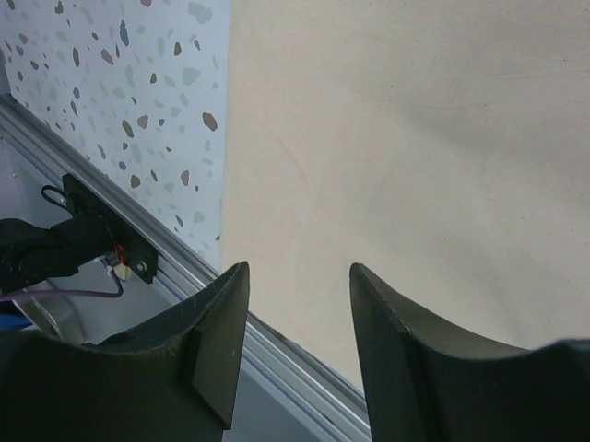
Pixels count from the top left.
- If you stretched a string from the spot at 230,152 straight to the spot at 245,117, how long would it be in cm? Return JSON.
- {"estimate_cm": 4.0}
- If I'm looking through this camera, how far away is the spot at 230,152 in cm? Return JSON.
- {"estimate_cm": 32.2}
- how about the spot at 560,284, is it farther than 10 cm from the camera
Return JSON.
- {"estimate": true}
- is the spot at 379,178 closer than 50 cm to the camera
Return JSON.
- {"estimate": true}
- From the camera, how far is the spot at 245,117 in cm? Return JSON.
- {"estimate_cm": 29.4}
